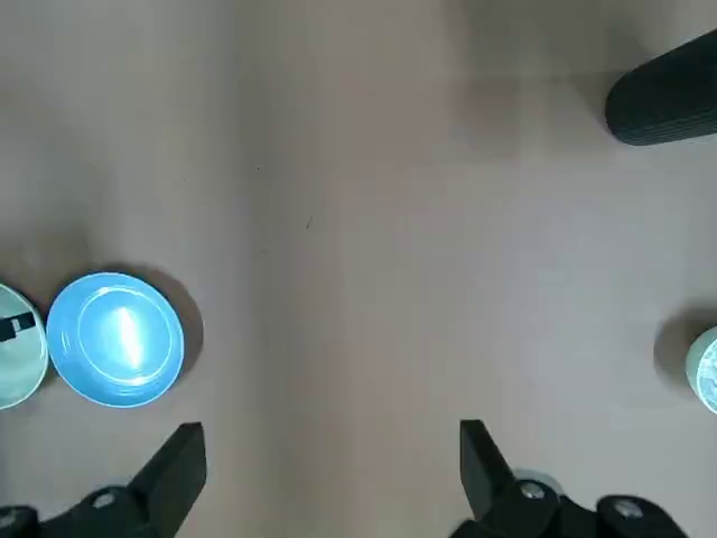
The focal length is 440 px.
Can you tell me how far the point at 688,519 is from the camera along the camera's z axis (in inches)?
25.61

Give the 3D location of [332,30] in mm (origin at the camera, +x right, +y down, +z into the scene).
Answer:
(-36, -307, 550)

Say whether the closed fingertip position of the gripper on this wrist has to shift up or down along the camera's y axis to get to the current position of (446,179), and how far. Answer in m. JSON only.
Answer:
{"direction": "up", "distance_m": 0.176}

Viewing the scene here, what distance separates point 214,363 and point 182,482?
1.784ft

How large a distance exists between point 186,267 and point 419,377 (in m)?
0.37

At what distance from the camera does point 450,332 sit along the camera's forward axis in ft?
2.01

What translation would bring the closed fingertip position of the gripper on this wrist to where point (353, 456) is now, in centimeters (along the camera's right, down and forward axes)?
(-0.1, 22.6, 49.7)

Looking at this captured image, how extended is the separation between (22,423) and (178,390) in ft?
0.84

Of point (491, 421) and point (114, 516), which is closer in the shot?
point (114, 516)

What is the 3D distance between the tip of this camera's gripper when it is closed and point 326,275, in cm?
45.4

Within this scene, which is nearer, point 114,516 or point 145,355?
point 114,516

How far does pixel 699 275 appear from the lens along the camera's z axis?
1.930 ft

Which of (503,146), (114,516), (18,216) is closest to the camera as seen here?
(114,516)

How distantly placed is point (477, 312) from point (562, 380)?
16.2 centimetres

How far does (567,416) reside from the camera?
2.064 feet

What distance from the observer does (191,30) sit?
21.89 inches

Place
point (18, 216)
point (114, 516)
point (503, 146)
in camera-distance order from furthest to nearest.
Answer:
point (18, 216)
point (503, 146)
point (114, 516)

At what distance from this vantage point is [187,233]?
60.2 centimetres

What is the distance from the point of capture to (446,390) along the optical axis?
0.63m

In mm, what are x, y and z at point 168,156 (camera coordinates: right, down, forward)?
(-259, -155, 584)

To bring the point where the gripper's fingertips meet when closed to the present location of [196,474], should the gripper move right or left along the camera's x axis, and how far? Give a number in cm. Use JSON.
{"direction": "left", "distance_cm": 4.2}

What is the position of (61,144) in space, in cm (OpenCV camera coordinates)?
(-40.8, -17.3, 58.7)

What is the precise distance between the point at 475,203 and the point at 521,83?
162mm

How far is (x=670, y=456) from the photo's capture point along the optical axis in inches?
24.98

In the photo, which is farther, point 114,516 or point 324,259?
point 324,259

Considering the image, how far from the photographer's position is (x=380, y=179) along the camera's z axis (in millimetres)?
580

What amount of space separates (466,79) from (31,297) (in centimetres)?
68.2
